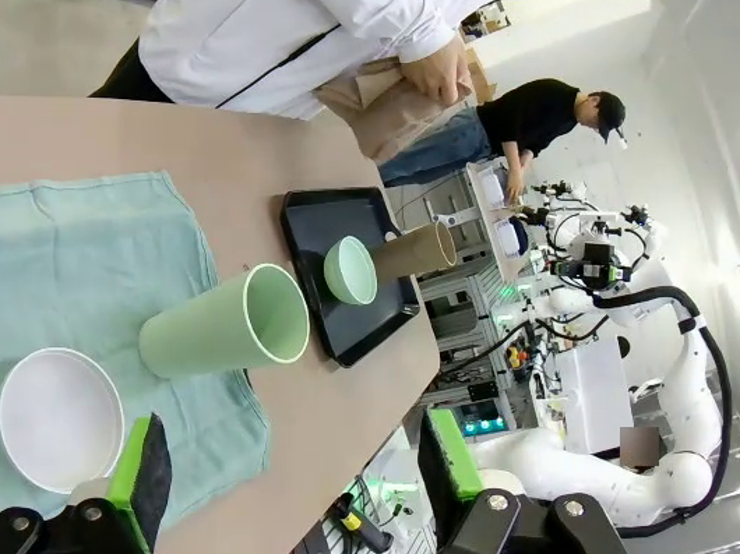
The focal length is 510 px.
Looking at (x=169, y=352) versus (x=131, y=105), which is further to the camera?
(x=131, y=105)

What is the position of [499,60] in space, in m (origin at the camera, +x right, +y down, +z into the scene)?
(1.281, -2.094, 4.532)

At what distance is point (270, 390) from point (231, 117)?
0.410 metres

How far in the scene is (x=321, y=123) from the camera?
3.275ft

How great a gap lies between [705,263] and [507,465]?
4.987 m

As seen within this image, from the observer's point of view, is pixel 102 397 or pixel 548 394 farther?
pixel 548 394

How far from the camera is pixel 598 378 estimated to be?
8.363ft

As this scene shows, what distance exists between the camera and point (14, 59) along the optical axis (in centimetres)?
119.9

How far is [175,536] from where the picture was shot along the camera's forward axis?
43.8 cm

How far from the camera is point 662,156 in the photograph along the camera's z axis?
457.8cm

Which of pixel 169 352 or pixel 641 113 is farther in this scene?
pixel 641 113

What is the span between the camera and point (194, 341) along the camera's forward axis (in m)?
0.421

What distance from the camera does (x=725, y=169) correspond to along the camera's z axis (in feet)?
11.752

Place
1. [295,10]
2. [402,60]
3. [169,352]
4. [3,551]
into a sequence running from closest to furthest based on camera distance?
[3,551], [169,352], [295,10], [402,60]

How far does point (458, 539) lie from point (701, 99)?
4.850 m

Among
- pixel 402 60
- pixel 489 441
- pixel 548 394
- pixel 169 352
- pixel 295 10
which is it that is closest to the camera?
pixel 169 352

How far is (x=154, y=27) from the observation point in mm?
661

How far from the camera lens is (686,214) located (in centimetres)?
457.3

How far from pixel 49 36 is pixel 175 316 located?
1.524 m

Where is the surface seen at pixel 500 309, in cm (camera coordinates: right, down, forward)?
(70.2, 17.0, 265.8)

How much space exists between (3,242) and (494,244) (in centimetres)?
237.2

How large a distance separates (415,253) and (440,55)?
35.2 cm

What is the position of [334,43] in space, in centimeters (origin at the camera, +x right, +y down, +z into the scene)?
(-5.0, -35.6, 71.7)
